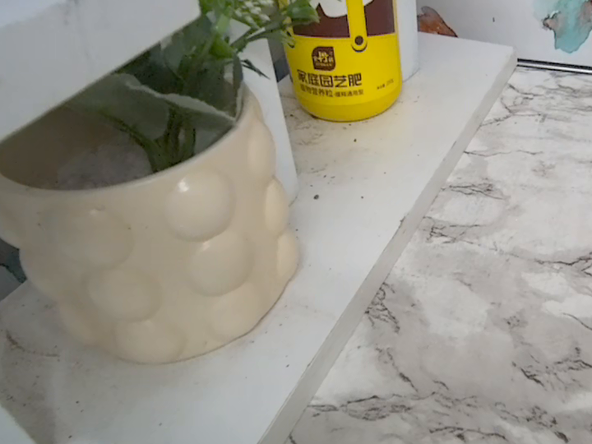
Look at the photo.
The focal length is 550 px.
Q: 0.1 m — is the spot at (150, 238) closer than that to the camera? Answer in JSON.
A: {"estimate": false}
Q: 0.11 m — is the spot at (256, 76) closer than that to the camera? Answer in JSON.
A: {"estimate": false}
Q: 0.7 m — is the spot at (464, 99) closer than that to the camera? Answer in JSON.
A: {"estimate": true}
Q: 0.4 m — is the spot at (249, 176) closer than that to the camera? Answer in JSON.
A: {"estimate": true}
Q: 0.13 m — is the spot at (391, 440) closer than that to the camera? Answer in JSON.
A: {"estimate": false}
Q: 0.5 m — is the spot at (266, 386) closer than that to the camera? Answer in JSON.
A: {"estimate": true}
